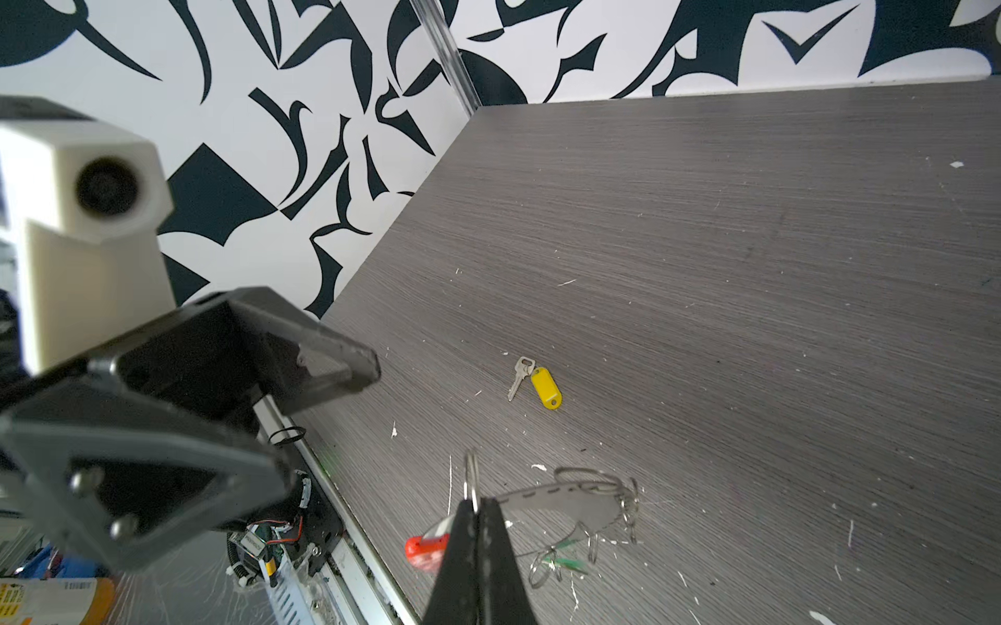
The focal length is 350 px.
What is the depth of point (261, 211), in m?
0.627
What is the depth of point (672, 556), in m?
0.277
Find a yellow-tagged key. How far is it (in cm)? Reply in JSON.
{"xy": [544, 383], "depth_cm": 39.4}
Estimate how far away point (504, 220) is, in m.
0.574
